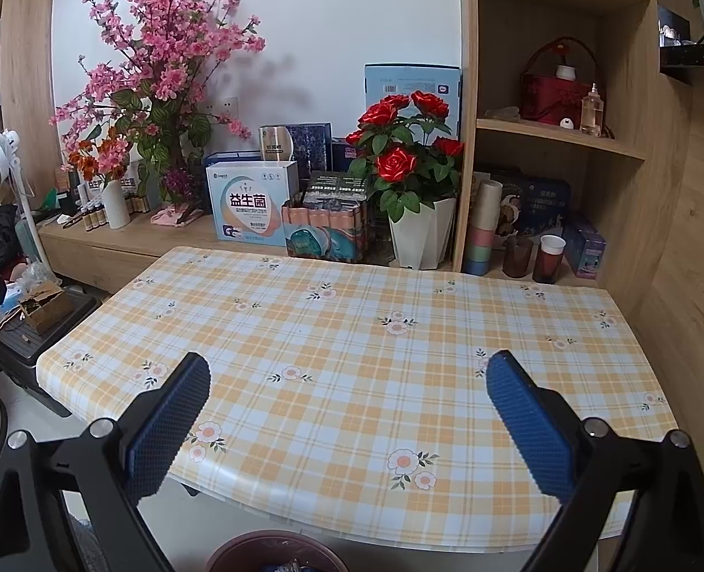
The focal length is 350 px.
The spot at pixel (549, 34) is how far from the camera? ~0.659 meters.
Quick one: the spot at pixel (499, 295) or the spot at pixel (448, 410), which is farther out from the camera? The spot at pixel (499, 295).
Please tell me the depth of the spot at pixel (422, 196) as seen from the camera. ~0.732 meters.
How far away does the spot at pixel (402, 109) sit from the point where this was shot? ~0.734 meters.
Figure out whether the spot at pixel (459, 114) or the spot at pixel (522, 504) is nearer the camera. The spot at pixel (522, 504).
